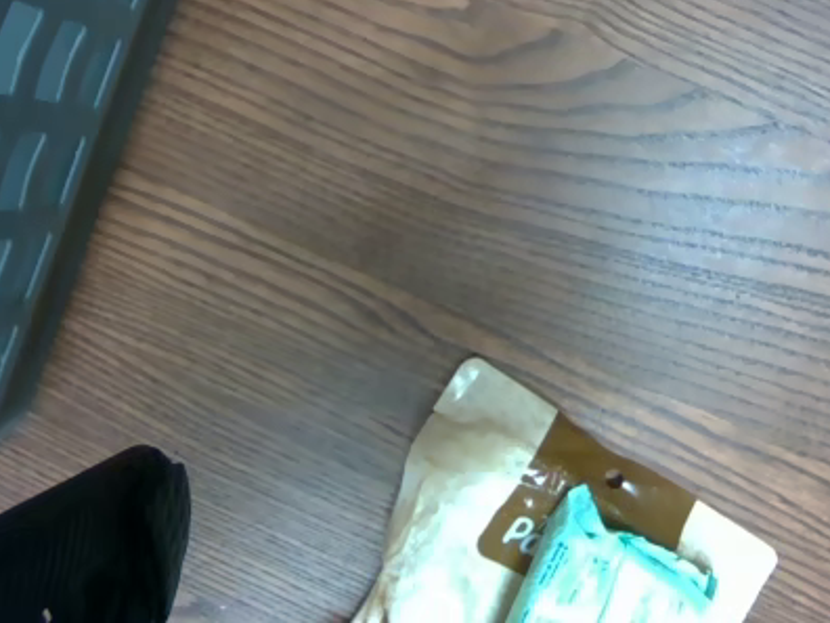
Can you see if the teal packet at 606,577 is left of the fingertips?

no

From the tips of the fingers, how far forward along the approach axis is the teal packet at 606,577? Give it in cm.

9.9 cm

